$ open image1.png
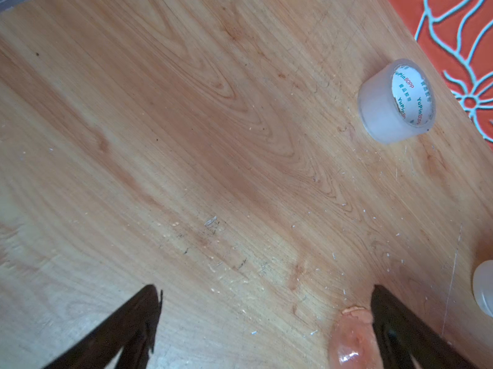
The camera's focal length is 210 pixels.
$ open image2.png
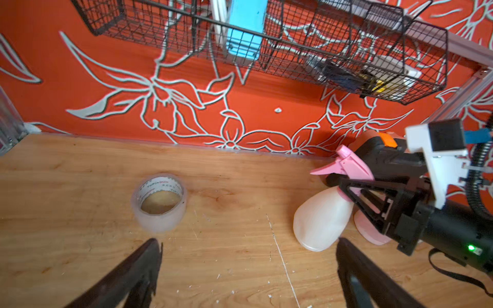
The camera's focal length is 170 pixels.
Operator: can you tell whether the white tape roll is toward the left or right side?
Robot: Left.
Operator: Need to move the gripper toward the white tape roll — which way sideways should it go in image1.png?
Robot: Right.
